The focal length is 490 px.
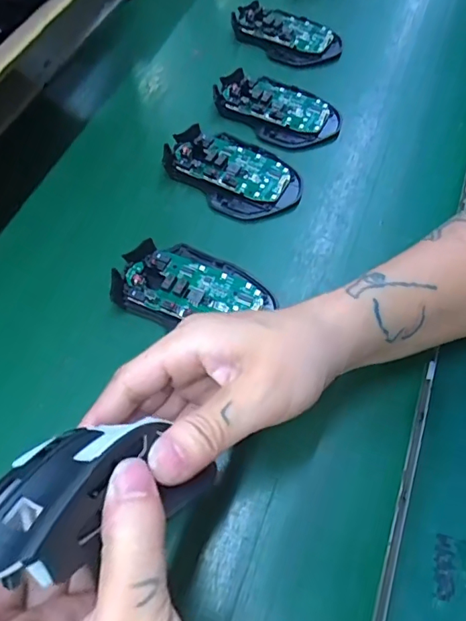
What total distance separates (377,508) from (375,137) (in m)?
0.303

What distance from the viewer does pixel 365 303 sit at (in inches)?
10.09

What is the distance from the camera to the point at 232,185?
0.393 m

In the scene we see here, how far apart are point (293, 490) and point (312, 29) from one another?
17.32 inches

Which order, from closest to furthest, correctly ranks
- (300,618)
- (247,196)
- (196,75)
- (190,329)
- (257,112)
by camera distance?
(190,329) → (300,618) → (247,196) → (257,112) → (196,75)

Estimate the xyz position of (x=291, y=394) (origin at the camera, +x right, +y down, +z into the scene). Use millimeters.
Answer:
(26, 37, 223)

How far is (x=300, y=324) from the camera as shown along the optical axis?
244 mm

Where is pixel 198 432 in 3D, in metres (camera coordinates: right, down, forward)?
(-0.015, 0.051, 0.211)

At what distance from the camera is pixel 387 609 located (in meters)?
0.265

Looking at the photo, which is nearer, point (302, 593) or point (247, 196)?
point (302, 593)

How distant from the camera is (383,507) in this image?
31.1 cm

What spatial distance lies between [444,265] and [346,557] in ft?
0.604

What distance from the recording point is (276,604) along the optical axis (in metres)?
0.295

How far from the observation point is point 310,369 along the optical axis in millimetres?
228

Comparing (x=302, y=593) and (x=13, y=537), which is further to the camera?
(x=302, y=593)

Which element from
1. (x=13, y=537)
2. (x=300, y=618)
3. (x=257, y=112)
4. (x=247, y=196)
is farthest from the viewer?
(x=257, y=112)

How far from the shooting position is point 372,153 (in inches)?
16.50

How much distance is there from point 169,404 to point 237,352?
0.064m

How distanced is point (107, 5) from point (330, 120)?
0.297 metres

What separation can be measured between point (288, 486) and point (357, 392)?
7.6 cm

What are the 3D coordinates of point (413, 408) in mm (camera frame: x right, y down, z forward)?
(118, 64, 322)

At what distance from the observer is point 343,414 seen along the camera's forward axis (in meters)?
0.329

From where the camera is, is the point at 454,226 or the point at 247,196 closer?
the point at 454,226
